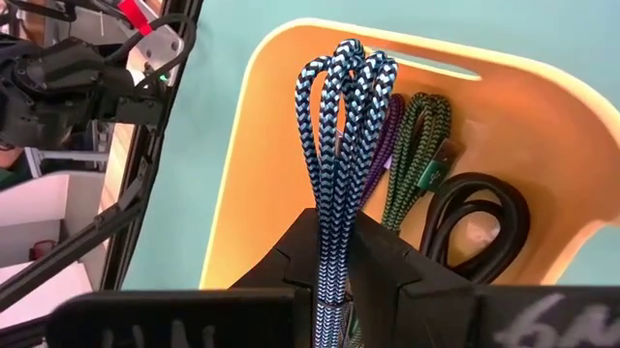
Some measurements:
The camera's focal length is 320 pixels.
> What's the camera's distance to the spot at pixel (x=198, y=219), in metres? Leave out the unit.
0.31
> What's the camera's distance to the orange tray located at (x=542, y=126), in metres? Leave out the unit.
0.12
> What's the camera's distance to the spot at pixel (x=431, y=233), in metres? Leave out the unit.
0.15
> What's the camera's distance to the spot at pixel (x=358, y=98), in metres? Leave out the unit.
0.08
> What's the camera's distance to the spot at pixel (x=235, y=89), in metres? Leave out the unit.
0.25
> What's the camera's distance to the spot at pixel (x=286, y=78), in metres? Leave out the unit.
0.16
